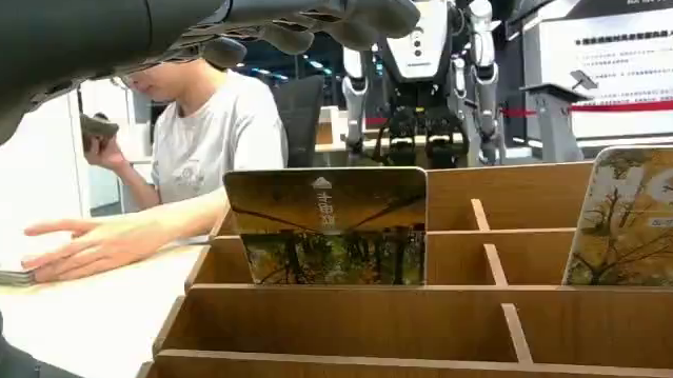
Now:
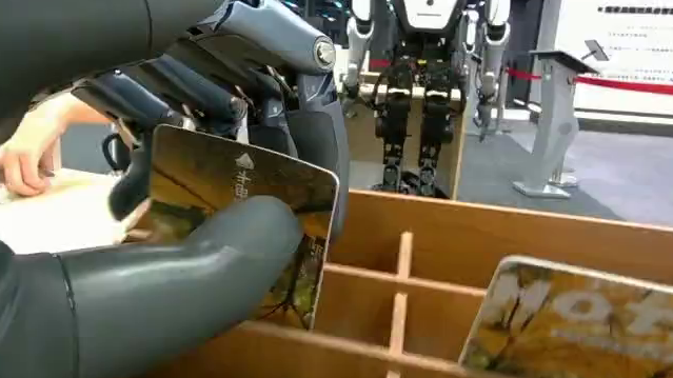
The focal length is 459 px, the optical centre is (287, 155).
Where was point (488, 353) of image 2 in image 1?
[590, 265]
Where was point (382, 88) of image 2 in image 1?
[385, 141]
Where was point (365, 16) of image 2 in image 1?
[358, 74]
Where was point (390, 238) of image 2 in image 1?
[459, 208]
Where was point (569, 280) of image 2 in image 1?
[659, 158]
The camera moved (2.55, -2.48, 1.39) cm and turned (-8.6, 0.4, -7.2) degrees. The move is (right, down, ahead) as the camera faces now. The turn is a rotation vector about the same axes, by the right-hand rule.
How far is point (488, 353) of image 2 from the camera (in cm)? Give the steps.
Match in image 1: (590, 265)
Lens distortion: small
Without the rotation = (590, 265) rotated by (8.6, -0.4, 7.2) degrees = (565, 229)
Disparity in y = 229 - 353 = -124 px
Pixels from centre = 229 - 155 = 74 px
Depth = (focal length × move down - pixels from centre × move ahead) / disparity = (459 × (-2.48) - 74 × 1.39) / (-124) = (-1138.32 - 102.86) / (-124) = -1241.18 / (-124) = 10.0 cm
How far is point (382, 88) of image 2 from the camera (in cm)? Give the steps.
Match in image 1: (385, 141)
Lens distortion: small
Without the rotation = (385, 141) rotated by (8.6, -0.4, 7.2) degrees = (388, 84)
Disparity in x = 388 - 382 = 6 px, too small to triangulate
Depth by eye ≈ 190.4 cm
